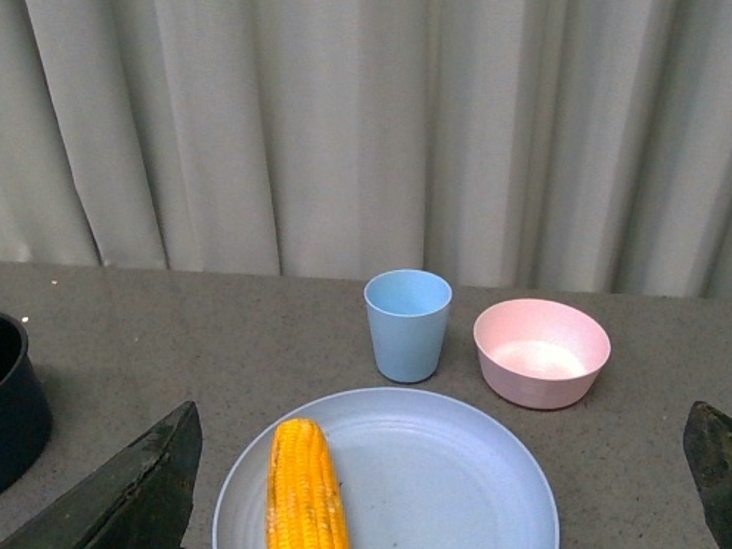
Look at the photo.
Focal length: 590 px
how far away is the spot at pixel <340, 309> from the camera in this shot 0.648 m
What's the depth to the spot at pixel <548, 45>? 0.578 m
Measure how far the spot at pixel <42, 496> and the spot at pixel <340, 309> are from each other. 0.325 m
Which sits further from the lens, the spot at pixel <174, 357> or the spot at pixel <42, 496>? the spot at pixel <174, 357>
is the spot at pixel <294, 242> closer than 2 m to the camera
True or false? true
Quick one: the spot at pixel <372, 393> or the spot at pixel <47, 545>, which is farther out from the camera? the spot at pixel <372, 393>
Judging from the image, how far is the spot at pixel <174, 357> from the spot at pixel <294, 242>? 0.199 m
